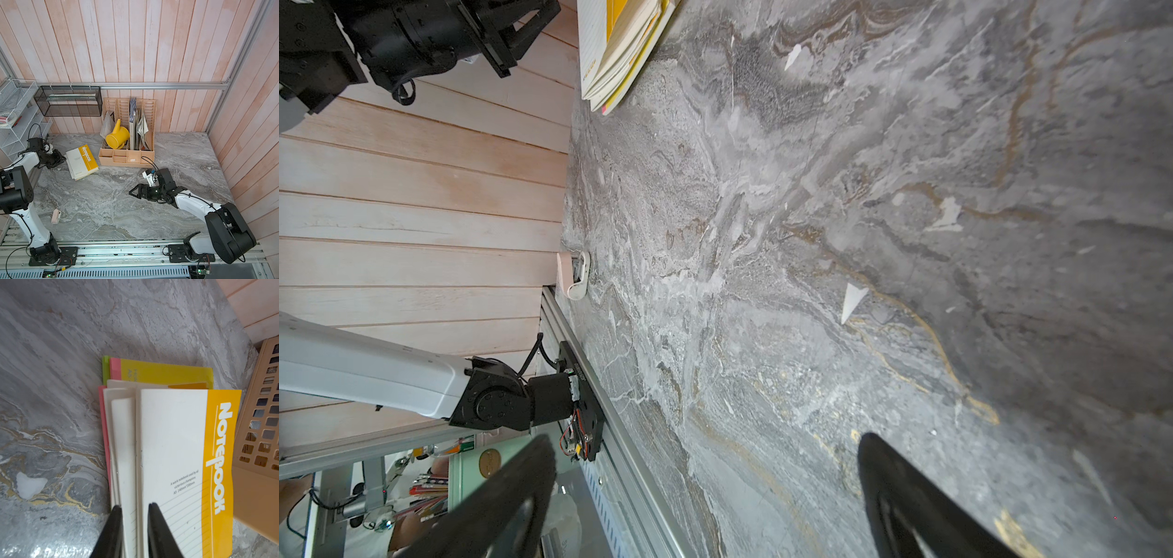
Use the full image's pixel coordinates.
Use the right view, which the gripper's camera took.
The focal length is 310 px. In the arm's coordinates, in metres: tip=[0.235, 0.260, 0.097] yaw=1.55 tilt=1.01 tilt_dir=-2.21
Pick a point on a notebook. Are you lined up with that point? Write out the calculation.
Notebook: pixel (617, 43)
Where the gripper would land if lowered vertically: (855, 397)
Offset right in the picture ~ -0.211 m
Offset up in the picture ~ 0.270 m
Picture right, in the arm's axes = (cos(yaw), sin(yaw)) = (cos(1.55), sin(1.55)) = (0.021, 1.000)
Picture up, in the arm's axes = (-sin(yaw), cos(yaw)) = (-1.000, 0.021)
Move = offset right * picture right + offset up * picture up = -0.211 * (0.021, 1.000) + 0.270 * (-1.000, 0.021) = (-0.274, -0.205) m
New position = tip + move = (0.235, 0.260) + (-0.274, -0.205) = (-0.039, 0.055) m
Distance to move = sqrt((-0.274)**2 + (-0.205)**2) = 0.342 m
Lined up (within 0.02 m)? 0.342 >= 0.02, so no
